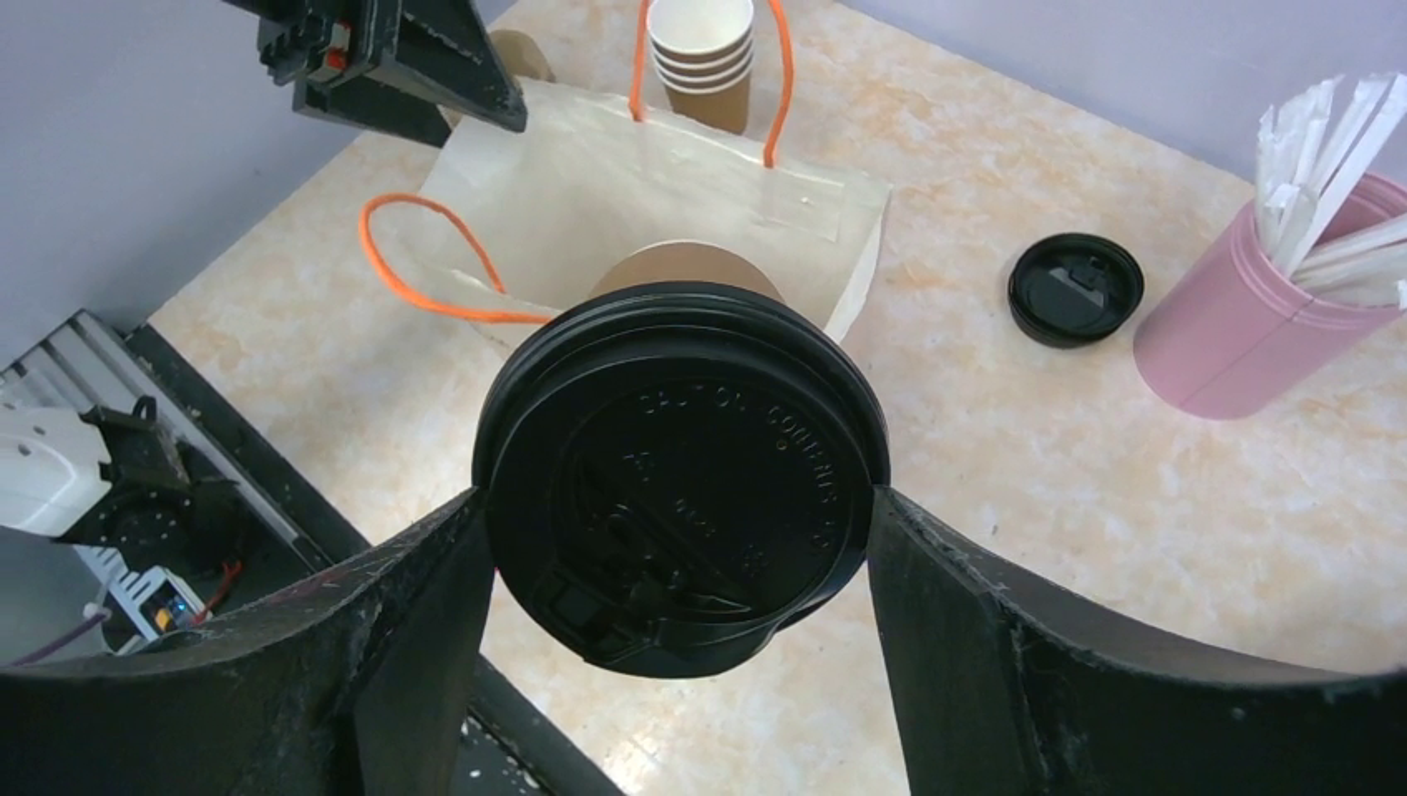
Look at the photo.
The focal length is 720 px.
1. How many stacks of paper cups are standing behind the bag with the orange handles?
One stack is clearly visible.
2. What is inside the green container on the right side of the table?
The container is pink, and it holds white paper-wrapped straws.
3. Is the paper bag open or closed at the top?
The paper bag is open at the top.
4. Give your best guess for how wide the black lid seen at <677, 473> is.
Close to 8.3 centimeters.
